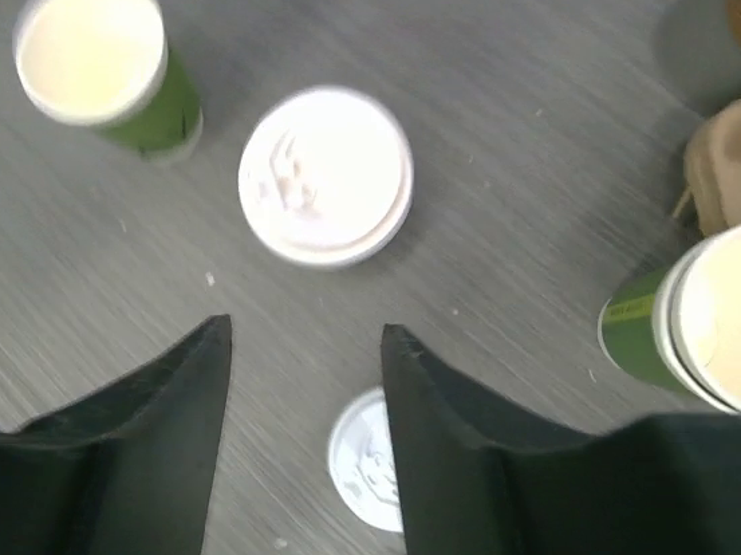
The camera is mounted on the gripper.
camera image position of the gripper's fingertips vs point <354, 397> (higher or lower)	higher
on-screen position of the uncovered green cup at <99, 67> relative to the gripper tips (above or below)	above
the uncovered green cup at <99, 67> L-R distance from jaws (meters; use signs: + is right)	-0.12
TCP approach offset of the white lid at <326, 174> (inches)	5
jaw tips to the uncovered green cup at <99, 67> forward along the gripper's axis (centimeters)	19
